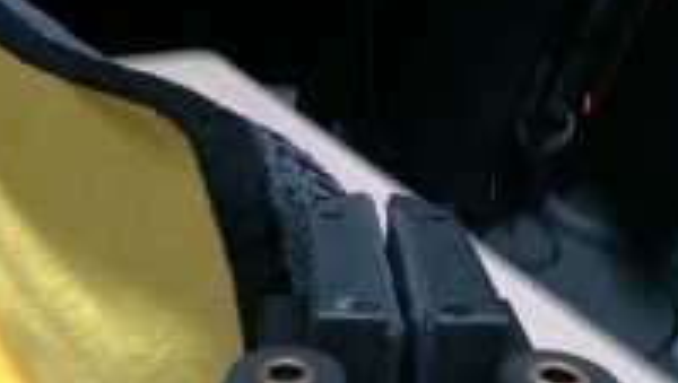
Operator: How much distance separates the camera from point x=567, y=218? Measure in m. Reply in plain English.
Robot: About 2.126 meters from the camera.
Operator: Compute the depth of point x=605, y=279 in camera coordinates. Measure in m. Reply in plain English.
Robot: It's 1.926 meters away.
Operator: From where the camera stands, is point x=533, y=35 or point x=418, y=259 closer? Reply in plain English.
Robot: point x=418, y=259
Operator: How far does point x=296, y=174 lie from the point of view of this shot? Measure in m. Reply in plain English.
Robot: Estimated at 0.133 meters.
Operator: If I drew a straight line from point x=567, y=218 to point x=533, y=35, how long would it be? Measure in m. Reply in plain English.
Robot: Close to 0.922 meters.
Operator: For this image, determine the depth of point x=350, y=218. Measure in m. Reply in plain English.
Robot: 0.098 meters from the camera.
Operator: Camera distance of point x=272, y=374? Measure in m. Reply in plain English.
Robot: The camera is 0.070 meters from point x=272, y=374.
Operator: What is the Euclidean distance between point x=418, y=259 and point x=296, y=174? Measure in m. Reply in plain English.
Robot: It comes to 0.049 meters.
